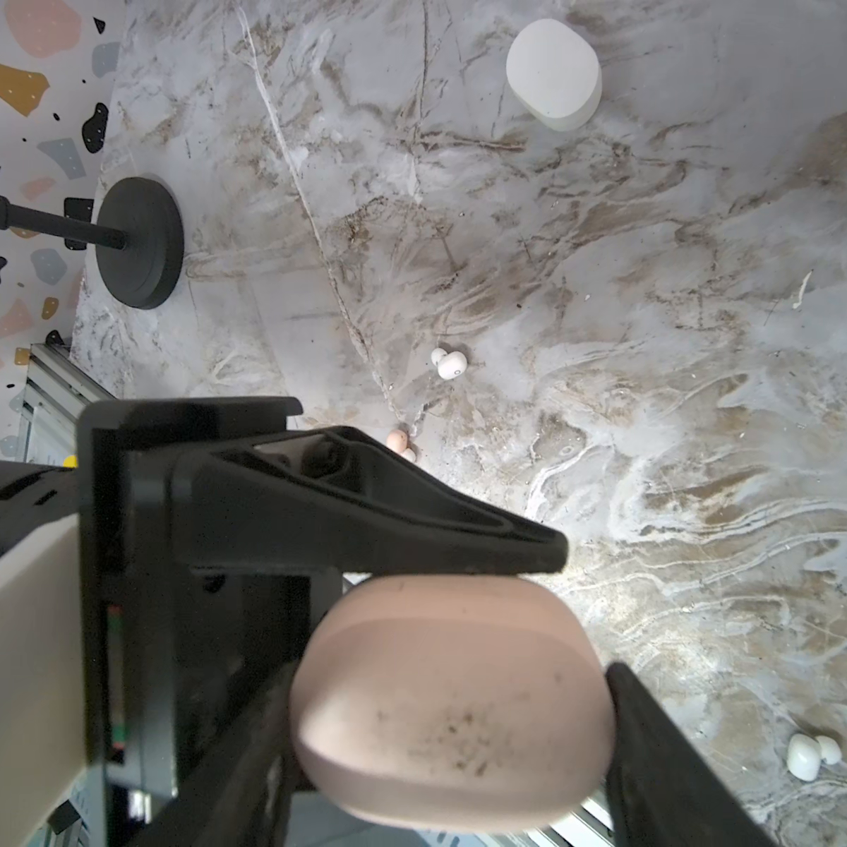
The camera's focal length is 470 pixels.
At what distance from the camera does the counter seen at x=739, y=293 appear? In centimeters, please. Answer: 26.2 centimeters.
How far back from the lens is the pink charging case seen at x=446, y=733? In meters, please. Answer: 0.080 meters.
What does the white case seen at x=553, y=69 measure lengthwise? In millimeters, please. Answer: 63 millimeters.
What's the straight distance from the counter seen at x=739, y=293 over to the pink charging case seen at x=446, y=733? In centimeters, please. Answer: 26.8 centimeters.
